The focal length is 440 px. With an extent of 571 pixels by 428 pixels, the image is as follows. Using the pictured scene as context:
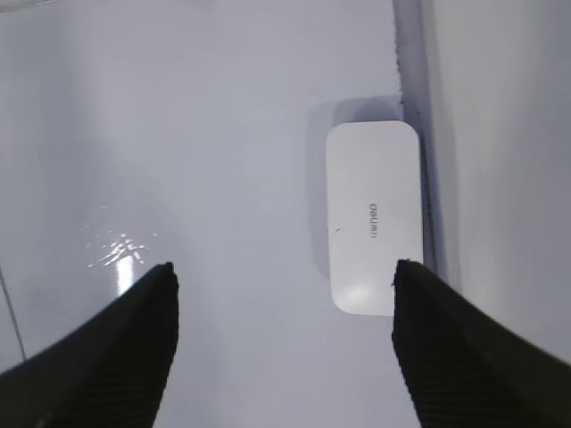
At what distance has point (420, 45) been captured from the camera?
1.038 ft

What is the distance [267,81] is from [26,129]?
20.8 centimetres

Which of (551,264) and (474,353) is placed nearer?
(474,353)

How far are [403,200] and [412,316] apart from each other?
21.2cm

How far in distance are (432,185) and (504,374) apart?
0.264m

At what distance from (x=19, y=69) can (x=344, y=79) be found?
26.9cm

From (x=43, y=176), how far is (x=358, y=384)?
1.008 ft

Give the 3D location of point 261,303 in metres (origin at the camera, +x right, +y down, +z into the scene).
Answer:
(-0.020, 0.084, 0.347)

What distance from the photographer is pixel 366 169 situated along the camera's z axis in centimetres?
31.4

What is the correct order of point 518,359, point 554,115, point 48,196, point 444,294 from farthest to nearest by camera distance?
point 48,196 > point 554,115 > point 444,294 > point 518,359

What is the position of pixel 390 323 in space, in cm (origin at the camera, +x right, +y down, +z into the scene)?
(7.8, 9.5, 33.2)

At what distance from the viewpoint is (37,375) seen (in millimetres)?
70

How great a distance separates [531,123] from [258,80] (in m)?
0.198

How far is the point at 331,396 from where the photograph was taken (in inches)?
13.51

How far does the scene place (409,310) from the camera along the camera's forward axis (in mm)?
108

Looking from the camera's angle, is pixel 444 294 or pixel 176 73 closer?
pixel 444 294

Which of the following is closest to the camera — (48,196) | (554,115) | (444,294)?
(444,294)

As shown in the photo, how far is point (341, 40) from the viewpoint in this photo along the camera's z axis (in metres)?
0.324

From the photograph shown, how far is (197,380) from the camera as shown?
0.361 m

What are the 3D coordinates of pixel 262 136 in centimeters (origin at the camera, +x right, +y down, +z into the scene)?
(-1.9, -4.7, 33.8)

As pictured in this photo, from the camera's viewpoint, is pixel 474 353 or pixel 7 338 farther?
pixel 7 338

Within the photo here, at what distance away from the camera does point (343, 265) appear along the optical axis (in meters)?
0.324

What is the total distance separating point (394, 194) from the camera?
0.311 m
